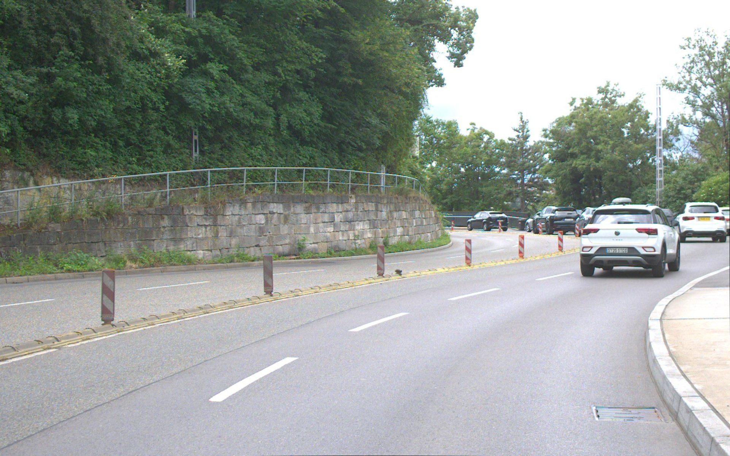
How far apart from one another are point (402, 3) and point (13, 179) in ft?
69.8

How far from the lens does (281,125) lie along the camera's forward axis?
4011 cm

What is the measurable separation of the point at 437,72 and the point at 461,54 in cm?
145

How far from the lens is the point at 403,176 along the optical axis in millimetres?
56351

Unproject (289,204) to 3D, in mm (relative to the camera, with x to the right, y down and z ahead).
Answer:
(-2124, -553, 38125)

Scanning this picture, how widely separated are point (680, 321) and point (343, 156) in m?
30.6

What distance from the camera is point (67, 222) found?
28690 millimetres

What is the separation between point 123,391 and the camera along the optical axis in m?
10.8

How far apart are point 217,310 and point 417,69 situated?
87.9ft

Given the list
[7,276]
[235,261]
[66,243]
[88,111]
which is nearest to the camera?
[7,276]

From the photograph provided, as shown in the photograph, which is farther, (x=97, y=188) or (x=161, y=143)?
(x=161, y=143)

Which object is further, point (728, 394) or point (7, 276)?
point (7, 276)

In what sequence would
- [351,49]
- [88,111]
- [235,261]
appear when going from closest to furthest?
[88,111] < [235,261] < [351,49]

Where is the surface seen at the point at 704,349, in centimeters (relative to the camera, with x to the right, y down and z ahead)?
(335, 123, 1276)

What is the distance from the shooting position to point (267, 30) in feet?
138

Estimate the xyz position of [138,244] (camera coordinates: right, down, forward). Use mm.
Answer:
(-5301, 486, 30900)

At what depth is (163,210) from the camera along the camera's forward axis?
105ft

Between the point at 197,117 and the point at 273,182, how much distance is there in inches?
208

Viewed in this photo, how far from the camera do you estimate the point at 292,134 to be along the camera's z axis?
4190 centimetres

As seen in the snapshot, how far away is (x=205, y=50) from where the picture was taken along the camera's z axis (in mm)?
36184

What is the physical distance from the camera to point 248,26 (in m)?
38.4

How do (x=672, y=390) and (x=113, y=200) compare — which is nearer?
(x=672, y=390)

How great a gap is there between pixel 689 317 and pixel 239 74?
24338 millimetres
